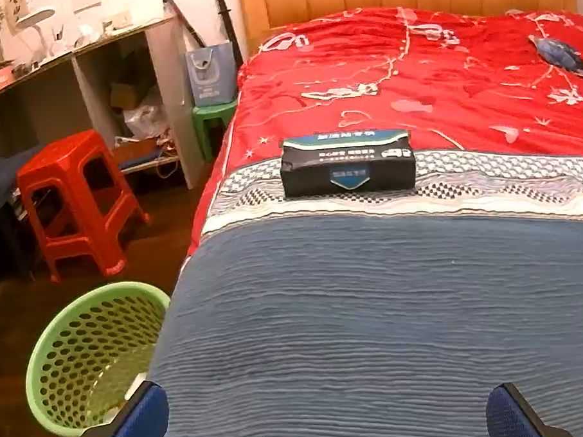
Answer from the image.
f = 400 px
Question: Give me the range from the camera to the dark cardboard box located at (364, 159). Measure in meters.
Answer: The depth is 0.480 m.

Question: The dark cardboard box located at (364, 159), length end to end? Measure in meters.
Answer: Looks like 0.170 m.

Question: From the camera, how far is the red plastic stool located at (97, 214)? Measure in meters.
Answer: Estimated at 1.190 m.

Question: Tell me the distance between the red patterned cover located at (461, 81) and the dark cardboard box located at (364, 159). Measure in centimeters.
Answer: Close to 60.5 cm.

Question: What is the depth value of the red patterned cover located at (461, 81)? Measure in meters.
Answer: The depth is 0.879 m.

